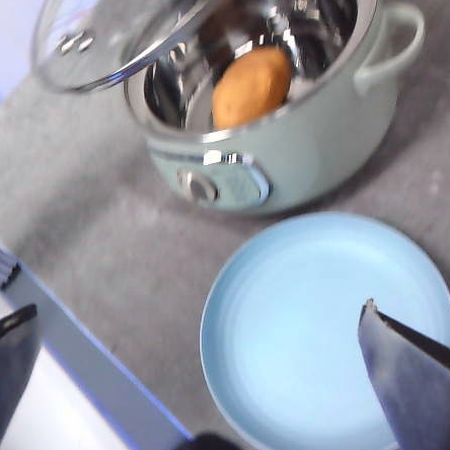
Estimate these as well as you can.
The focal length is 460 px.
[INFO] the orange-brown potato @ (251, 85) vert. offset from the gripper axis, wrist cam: up 4.3 centimeters
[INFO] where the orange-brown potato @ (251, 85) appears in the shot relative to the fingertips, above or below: above
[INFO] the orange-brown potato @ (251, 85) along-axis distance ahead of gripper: 31.9 centimeters
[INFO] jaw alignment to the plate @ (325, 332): right 10.3 centimeters; down 14.4 centimeters
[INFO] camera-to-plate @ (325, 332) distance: 37.7 centimeters
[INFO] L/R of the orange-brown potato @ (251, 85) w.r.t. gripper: right
